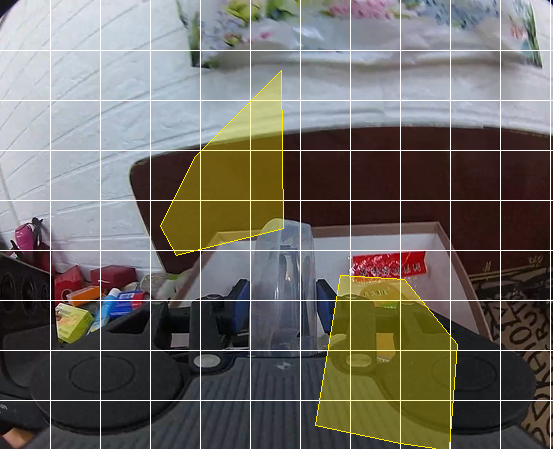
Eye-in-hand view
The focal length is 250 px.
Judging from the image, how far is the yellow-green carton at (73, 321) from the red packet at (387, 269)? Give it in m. 0.501 meters.
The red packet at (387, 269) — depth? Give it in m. 0.322 meters.
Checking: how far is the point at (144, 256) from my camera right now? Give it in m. 0.451 meters.
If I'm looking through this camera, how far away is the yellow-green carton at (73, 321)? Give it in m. 0.300 meters.
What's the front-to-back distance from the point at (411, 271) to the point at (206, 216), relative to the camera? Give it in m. 0.050 meters.
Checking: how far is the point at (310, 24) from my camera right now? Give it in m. 0.221 meters.
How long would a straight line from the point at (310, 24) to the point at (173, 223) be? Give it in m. 0.338 meters.
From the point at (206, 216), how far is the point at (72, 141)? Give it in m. 0.327 meters.
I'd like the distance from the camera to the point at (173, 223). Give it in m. 0.380 meters.
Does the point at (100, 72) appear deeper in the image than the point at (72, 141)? No.
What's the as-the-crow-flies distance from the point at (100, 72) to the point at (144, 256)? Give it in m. 0.353 meters.
